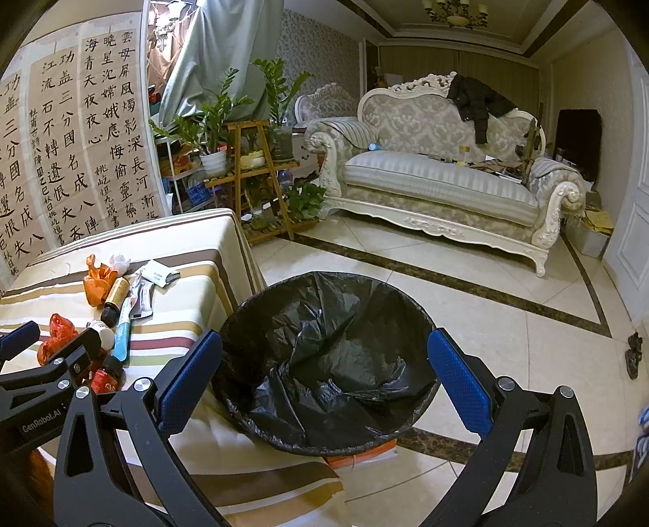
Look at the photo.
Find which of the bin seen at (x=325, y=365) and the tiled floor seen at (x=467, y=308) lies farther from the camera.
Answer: the tiled floor
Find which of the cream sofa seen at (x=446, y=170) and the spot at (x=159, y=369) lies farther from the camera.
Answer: the cream sofa seen at (x=446, y=170)
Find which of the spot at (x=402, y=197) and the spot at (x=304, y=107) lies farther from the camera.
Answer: the spot at (x=304, y=107)
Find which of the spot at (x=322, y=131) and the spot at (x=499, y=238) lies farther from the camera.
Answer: the spot at (x=322, y=131)
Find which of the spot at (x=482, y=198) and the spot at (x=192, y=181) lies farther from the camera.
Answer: the spot at (x=192, y=181)
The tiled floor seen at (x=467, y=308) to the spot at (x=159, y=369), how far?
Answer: 1.20 m
